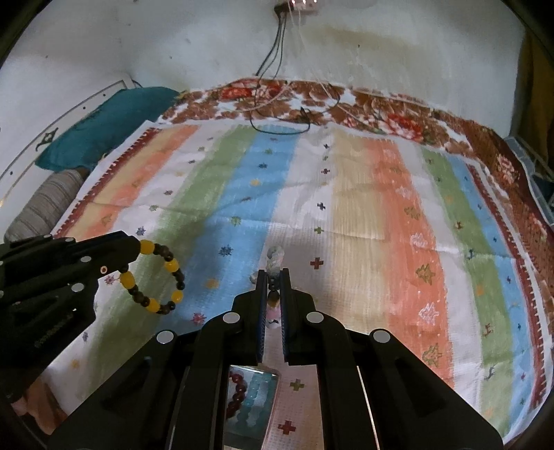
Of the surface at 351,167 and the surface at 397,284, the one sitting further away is the surface at 351,167.
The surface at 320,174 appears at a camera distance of 43 cm.
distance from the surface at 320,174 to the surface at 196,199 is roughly 26 cm
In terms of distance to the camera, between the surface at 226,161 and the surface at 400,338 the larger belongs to the surface at 226,161.
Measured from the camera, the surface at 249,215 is 36 cm away.
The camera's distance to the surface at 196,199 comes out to 40 cm.
